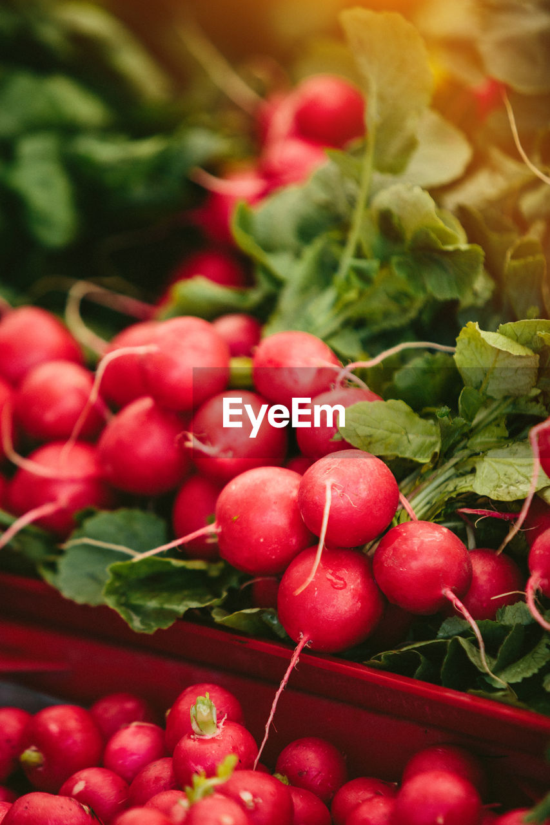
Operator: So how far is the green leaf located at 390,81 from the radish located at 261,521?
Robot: approximately 146 millimeters
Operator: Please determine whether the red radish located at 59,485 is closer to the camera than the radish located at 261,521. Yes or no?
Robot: no
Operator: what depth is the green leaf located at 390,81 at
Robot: approximately 271 millimeters
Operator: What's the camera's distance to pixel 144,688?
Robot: approximately 250 millimeters
